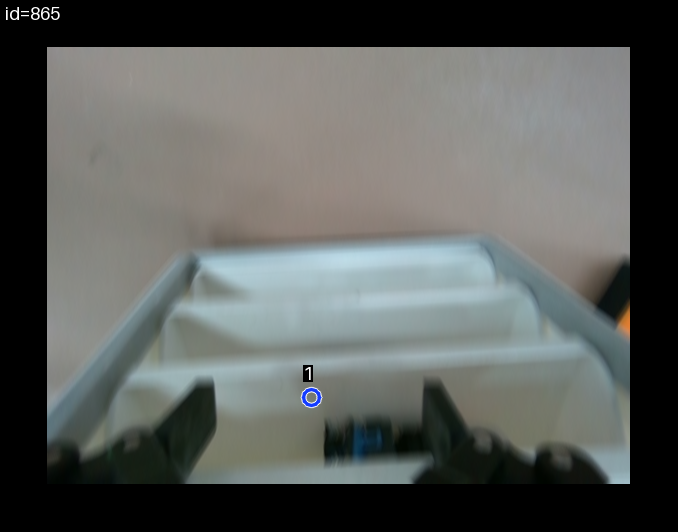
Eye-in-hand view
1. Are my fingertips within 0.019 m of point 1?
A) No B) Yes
A
